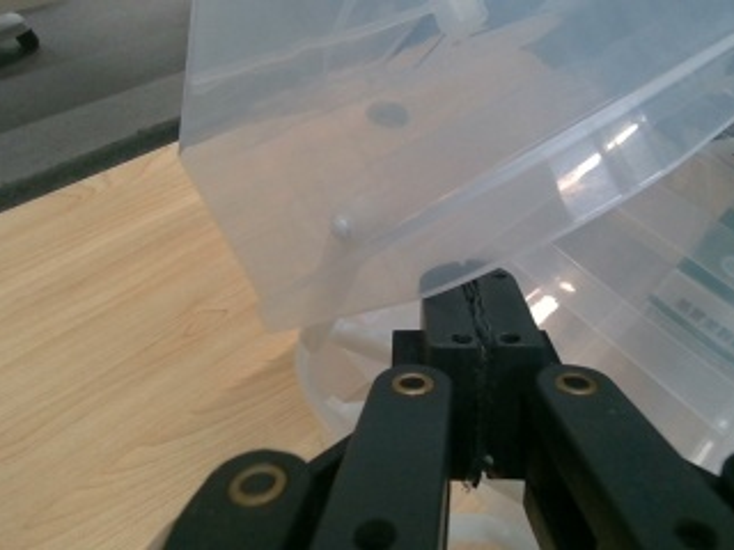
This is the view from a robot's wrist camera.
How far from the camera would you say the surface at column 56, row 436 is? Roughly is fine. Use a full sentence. The estimated depth of the surface at column 56, row 436 from the camera is 303 mm.
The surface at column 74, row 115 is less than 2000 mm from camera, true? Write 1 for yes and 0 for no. 1
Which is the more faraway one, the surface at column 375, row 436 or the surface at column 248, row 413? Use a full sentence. Of the pair the surface at column 375, row 436 and the surface at column 248, row 413, the one farther out is the surface at column 248, row 413.
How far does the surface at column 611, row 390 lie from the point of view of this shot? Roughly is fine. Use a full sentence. The range from the camera to the surface at column 611, row 390 is 68 mm.
